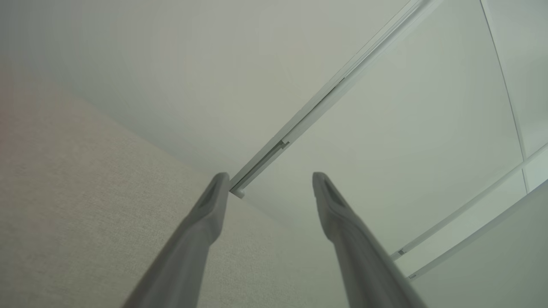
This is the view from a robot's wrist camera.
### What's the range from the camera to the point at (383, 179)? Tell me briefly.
The point at (383, 179) sits about 36.0 inches away.

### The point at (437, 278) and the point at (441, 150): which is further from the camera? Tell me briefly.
The point at (437, 278), I'd say.

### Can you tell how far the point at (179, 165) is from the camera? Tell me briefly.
That's 16.2 inches.

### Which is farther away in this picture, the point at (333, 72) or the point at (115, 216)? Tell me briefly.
The point at (333, 72) is the more distant one.

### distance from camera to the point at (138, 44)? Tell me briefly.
20.6 inches, roughly.

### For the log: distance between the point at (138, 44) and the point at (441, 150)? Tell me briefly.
~45.5 inches

